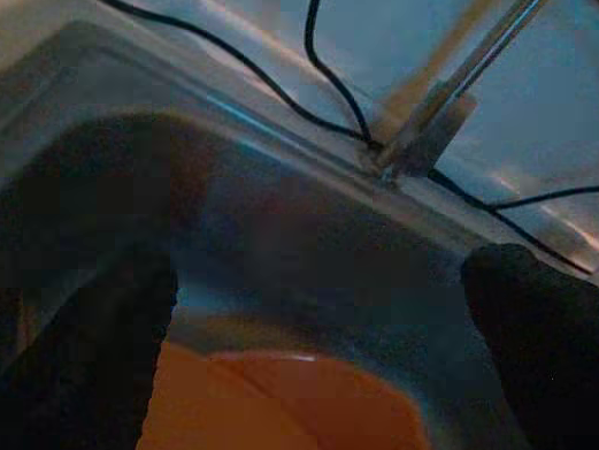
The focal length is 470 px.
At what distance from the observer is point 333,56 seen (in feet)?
1.256

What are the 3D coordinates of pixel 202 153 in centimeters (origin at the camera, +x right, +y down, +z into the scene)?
(-6.7, -4.8, 32.0)

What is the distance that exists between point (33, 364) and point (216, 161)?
0.898 feet

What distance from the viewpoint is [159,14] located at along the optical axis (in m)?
0.352

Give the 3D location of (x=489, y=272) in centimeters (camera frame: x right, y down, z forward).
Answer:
(3.8, 1.0, 9.4)

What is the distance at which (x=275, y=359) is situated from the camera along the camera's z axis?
32.8cm

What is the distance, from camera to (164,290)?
92 millimetres

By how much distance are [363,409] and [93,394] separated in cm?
29.1

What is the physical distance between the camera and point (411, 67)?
1.274ft

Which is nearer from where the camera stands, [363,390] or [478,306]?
[478,306]

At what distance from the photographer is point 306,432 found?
29.8cm

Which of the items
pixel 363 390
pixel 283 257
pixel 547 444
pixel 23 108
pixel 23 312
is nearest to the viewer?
pixel 547 444

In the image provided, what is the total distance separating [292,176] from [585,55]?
263 millimetres

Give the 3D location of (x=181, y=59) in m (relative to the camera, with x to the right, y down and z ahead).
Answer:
(-0.087, -0.121, 0.342)

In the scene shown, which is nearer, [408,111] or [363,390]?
[363,390]

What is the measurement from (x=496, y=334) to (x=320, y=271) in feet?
1.022

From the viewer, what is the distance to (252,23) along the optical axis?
370mm

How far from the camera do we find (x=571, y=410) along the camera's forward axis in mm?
71

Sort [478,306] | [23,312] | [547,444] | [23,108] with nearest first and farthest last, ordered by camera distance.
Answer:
[547,444]
[478,306]
[23,108]
[23,312]

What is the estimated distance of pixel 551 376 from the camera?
7.6 cm

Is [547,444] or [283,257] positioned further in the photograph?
[283,257]

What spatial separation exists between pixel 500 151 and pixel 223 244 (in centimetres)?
28.2

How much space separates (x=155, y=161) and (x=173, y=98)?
0.141 ft
